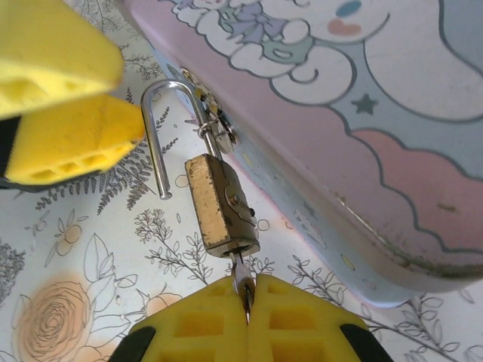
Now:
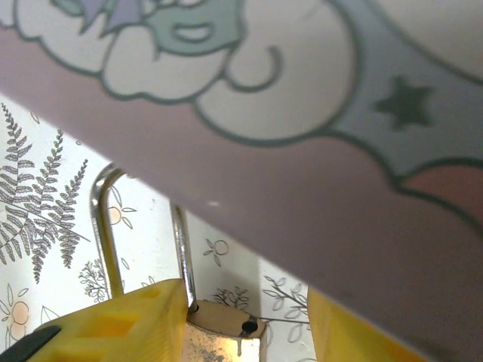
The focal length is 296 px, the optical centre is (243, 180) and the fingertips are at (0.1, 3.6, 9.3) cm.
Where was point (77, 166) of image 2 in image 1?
[168, 141]
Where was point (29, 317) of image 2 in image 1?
[79, 239]
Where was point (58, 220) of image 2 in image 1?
[136, 173]
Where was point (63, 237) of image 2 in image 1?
[135, 186]
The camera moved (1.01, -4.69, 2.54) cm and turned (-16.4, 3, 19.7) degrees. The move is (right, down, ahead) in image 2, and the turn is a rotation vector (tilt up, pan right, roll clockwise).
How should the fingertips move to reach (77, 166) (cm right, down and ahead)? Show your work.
In image 1: (168, 141)
Lens distortion: small
With the camera's turn undone = (168, 141) rotated by (16.4, -3, -19.7) degrees = (121, 83)
Shift in y = 83 - 166 = -83 px
Pixels from centre = 83 - 180 = -97 px
Depth = (focal length · move down - pixels from centre · move ahead) / shift = (296 · (-4.69) - (-97) · 2.54) / (-83) = (-1388.24 - (-246.38)) / (-83) = -1141.86 / (-83) = 13.8 cm
Right of the camera = (x - centre x) · depth / focal length = (77 - 243) · 13.8 / 296 = -7.7 cm
Down from the camera = (y - centre y) · depth / focal length = (166 - 180) · 13.8 / 296 = -0.7 cm
From the fingertips = (right, down, depth) - fingertips = (-7.7, -0.7, 13.8) - (0.1, 3.6, 9.3) = (-7.8, -4.3, 4.5) cm
Between the fingers? no
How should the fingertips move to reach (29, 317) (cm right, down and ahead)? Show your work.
In image 1: (79, 239)
Lens distortion: small
With the camera's turn undone = (79, 239) rotated by (16.4, -3, -19.7) degrees = (81, 209)
Shift in y = 209 - 317 = -108 px
Pixels from centre = 209 - 180 = 29 px
Depth = (focal length · move down - pixels from centre · move ahead) / shift = (296 · (-4.69) - 29 · 2.54) / (-108) = (-1388.24 - 73.66) / (-108) = -1461.9 / (-108) = 13.5 cm
Right of the camera ≈ -9.9 cm
Down from the camera ≈ 6.4 cm
From the fingertips = (right, down, depth) - fingertips = (-9.9, 6.4, 13.5) - (0.1, 3.6, 9.3) = (-10.0, 2.8, 4.2) cm
Between the fingers? no
